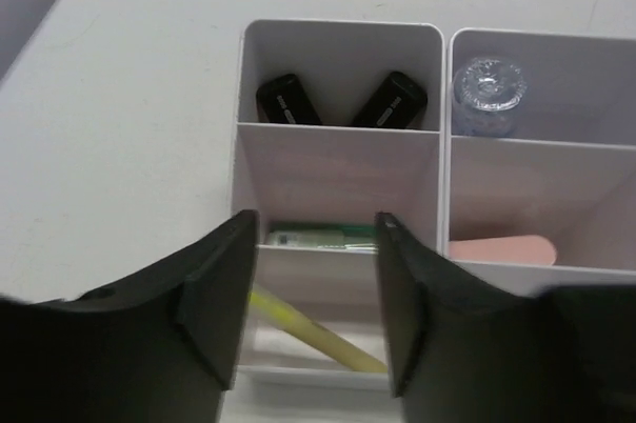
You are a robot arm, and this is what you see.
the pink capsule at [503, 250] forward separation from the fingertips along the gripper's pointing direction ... 32 millimetres.
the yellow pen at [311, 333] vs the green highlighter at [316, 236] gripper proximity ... The yellow pen.
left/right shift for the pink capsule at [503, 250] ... 104 millimetres to the right.
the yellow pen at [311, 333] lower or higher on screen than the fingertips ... Lower.
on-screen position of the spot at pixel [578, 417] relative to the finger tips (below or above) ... Below.
